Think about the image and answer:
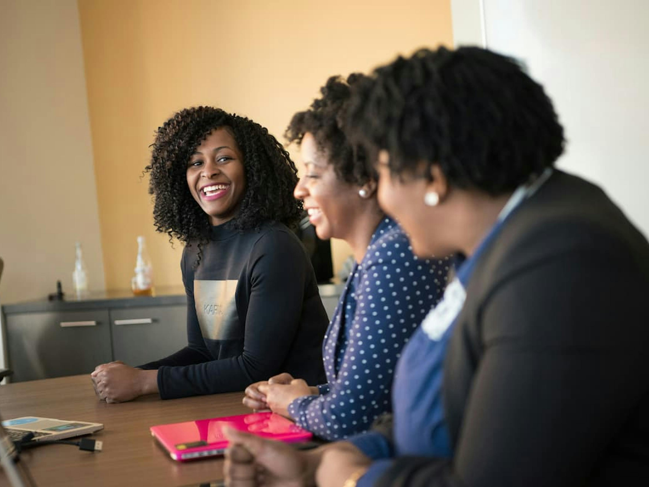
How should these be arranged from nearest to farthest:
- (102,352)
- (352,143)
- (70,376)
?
(352,143) → (70,376) → (102,352)

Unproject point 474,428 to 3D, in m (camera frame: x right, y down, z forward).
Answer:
(0.16, 0.20, 0.83)

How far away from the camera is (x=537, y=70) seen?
10.1 feet

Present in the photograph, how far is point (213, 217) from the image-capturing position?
2361 mm

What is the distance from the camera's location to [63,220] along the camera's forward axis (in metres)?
4.49

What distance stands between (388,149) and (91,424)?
3.17ft

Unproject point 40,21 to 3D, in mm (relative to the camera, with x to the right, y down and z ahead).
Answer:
(-1601, -1254, 4446)

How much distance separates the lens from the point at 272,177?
231 centimetres

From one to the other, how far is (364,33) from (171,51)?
115 cm

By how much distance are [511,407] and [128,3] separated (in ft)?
14.1

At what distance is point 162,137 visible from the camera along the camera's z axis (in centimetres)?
237

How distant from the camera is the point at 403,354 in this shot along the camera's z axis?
1031 millimetres

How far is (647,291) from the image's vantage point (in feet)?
2.72

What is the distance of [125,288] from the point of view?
15.4 feet

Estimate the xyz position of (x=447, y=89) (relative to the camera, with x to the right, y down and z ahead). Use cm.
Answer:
(14, -18, 90)

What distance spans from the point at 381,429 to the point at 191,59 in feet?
12.1

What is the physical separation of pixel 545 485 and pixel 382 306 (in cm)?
55

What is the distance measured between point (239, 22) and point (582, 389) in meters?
3.96

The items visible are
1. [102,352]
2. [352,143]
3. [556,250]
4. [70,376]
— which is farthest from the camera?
[102,352]

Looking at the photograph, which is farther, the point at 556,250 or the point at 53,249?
the point at 53,249

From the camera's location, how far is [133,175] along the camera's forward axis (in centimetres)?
463
